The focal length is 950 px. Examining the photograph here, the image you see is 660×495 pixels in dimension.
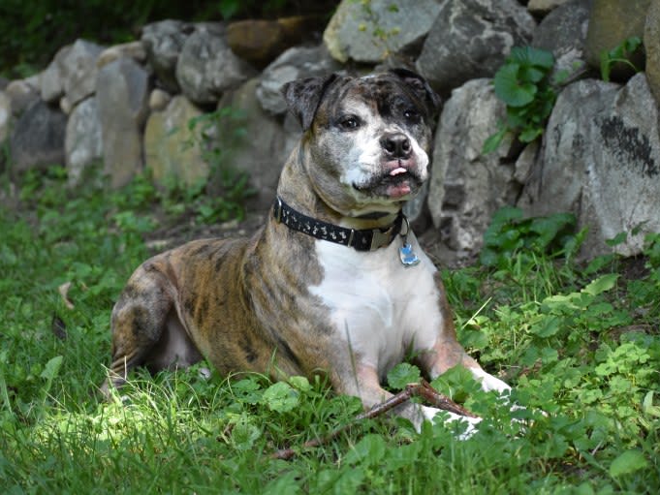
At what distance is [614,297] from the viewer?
4008 mm

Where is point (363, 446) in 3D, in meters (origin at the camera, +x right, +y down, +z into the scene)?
(0.10, 0.58, 2.80)

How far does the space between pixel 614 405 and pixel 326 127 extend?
56.0 inches

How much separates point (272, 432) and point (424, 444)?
0.67 metres

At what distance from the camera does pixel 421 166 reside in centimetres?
338

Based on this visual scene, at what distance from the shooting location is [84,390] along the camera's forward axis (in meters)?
3.74

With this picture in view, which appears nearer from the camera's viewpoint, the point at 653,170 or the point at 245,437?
the point at 245,437

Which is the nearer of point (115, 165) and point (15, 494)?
point (15, 494)

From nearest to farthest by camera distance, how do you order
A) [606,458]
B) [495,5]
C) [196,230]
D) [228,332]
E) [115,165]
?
1. [606,458]
2. [228,332]
3. [495,5]
4. [196,230]
5. [115,165]

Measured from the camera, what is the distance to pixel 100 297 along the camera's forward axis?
5.02m

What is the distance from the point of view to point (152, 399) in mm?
3526

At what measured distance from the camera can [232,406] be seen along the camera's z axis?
3.40 m

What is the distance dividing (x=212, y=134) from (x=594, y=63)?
3.30m

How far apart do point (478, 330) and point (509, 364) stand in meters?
0.23

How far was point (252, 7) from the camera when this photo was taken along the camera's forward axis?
7.46 m

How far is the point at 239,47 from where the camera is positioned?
6.77 metres

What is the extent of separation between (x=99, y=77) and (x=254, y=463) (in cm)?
582

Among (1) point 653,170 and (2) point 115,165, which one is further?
(2) point 115,165

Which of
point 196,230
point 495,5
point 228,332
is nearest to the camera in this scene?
point 228,332

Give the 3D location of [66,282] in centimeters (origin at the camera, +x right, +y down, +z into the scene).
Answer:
(-147, 19, 532)

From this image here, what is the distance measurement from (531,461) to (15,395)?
212 cm

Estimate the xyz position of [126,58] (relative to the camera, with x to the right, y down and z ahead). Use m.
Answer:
(-1.68, -1.56, 7.86)

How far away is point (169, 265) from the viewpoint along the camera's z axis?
428 centimetres
